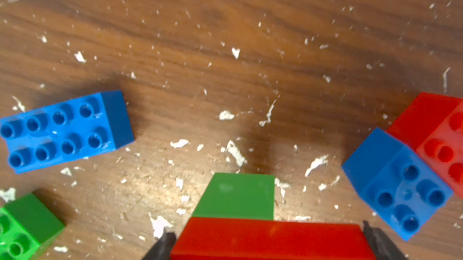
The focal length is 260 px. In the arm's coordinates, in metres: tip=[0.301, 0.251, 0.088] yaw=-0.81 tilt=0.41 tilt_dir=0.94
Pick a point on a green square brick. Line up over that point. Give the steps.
Green square brick: pixel (23, 227)
Where the gripper would land: (264, 248)
Error right in the picture ≈ -0.148 m
Error up in the picture ≈ -0.025 m (measured parallel to the ground, though from here the point appears above the landing spot)
Picture right, in the arm's axes = (cos(yaw), sin(yaw)) = (cos(-0.81), sin(-0.81)) = (0.689, -0.724)
Picture up, in the arm's axes = (-sin(yaw), cos(yaw)) = (0.724, 0.689)
Move = error right × picture right + error up × picture up = -0.148 × (0.689, -0.724) + (-0.025) × (0.724, 0.689) = (-0.120, 0.090) m
Target = tip + move = (0.301, 0.251) + (-0.120, 0.090) = (0.181, 0.341) m
Distance to move = √((-0.120)² + 0.090²) = 0.150 m
Lined up before the move (within 0.02 m)? 0.150 ≥ 0.02, so no
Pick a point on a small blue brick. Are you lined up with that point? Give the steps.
Small blue brick: pixel (73, 130)
Where the gripper would land: (264, 248)
Error right in the picture ≈ -0.112 m
Error up in the picture ≈ 0.030 m
Picture right, in the arm's axes = (cos(yaw), sin(yaw)) = (cos(-0.81), sin(-0.81)) = (0.689, -0.724)
Picture up, in the arm's axes = (-sin(yaw), cos(yaw)) = (0.724, 0.689)
Move = error right × picture right + error up × picture up = -0.112 × (0.689, -0.724) + 0.030 × (0.724, 0.689) = (-0.055, 0.102) m
Target = tip + move = (0.301, 0.251) + (-0.055, 0.102) = (0.246, 0.353) m
Distance to move = √((-0.055)² + 0.102²) = 0.116 m
Lined up (within 0.02 m)? 0.116 ≥ 0.02, so no
